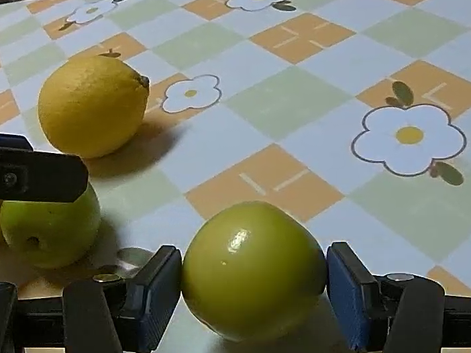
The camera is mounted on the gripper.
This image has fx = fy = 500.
If y counts upward from the bottom of the image, does max(y of the yellow-green fruit at (92, 103), y of the green apple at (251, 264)) equal the y of the yellow-green fruit at (92, 103)?
Options: yes | no
yes
If the image were flipped only top to bottom, which side of the yellow-green fruit at (92, 103) would the green apple be on, left or right?
Options: right | left
right
If this photo were rotated 90 degrees counterclockwise, would the green apple be above or below the yellow-green fruit at (92, 103)?
Options: below | above
above
Someone ordered these by distance from the lens, farthest first: the yellow-green fruit at (92, 103), then the green apple. Is that correct or wrong?
Options: wrong | correct
correct
If an editor dragged the two together until they overlapped, respecting occlusion by depth, which of the yellow-green fruit at (92, 103) or the green apple would get covered?
Options: the yellow-green fruit | the green apple
the yellow-green fruit
